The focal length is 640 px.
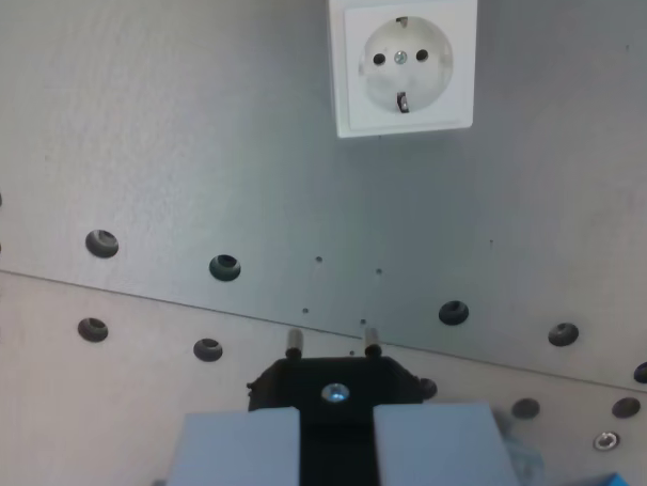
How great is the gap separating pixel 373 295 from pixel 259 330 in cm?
7.4

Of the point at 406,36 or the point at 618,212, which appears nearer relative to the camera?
the point at 406,36

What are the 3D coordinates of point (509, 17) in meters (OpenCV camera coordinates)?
(0.090, -0.109, 0.315)

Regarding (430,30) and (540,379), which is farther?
(540,379)

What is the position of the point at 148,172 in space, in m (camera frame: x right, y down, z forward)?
(-0.095, -0.038, 0.351)

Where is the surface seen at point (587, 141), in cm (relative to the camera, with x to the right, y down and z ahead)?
(13.9, -5.3, 34.4)

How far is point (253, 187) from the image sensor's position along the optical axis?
1.164ft

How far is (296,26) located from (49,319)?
23.0 centimetres

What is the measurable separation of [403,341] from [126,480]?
8.74 inches

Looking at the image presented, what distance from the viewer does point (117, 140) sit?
1.126 ft

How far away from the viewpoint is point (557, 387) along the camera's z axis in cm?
41.9

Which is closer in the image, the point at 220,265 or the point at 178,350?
the point at 220,265

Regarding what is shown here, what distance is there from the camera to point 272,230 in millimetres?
367

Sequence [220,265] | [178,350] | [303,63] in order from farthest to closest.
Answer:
[178,350] → [220,265] → [303,63]

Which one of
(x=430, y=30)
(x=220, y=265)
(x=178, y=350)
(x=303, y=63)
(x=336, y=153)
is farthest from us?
(x=178, y=350)

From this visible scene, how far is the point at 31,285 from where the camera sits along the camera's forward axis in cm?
38.4

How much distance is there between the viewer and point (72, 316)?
1.292ft

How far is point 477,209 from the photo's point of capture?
0.361 meters

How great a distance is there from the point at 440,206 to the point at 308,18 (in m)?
0.123

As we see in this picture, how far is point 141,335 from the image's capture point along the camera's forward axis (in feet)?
1.313

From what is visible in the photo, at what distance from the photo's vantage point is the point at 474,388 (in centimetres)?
41.9

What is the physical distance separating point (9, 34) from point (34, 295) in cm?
15.1

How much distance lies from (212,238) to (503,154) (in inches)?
6.57
